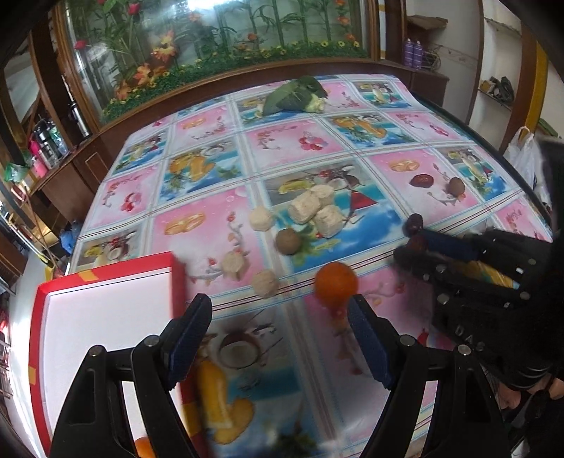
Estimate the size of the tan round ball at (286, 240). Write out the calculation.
True size: about 2.2 cm
Endpoints: (279, 231), (295, 252)
Size in the image = sqrt((295 - 279)^2 + (252 - 231)^2) = 26 px
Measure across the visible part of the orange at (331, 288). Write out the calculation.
True size: about 3.1 cm
Endpoints: (320, 302), (349, 267)
Size in the image = sqrt((349 - 320)^2 + (302 - 267)^2) = 45 px
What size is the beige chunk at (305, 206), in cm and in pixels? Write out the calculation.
True size: about 3.1 cm
Endpoints: (291, 217), (317, 198)
Size in the image = sqrt((317 - 291)^2 + (217 - 198)^2) = 32 px
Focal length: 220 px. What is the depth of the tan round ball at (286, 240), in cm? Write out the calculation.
Depth = focal length * true size / size in the image = 220 * 2.2 / 26 = 18.6 cm
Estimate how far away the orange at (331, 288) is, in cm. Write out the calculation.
Depth = focal length * true size / size in the image = 220 * 3.1 / 45 = 15.2 cm
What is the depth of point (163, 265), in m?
0.178
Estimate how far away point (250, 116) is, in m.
0.386
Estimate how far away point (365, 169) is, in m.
0.245
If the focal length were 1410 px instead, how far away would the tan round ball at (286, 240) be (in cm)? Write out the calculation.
Depth = focal length * true size / size in the image = 1410 * 2.2 / 26 = 119.3 cm
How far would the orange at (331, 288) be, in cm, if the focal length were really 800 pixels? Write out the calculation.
Depth = focal length * true size / size in the image = 800 * 3.1 / 45 = 55.1 cm
